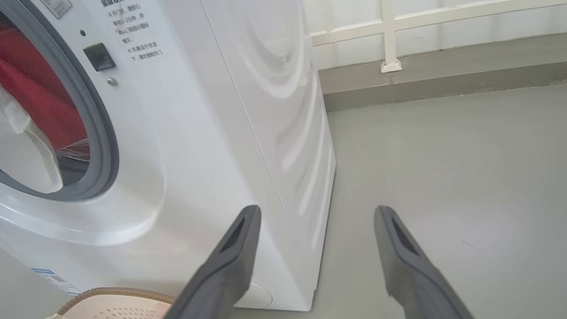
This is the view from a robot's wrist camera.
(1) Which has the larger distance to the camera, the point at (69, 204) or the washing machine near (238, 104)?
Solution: point at (69, 204)
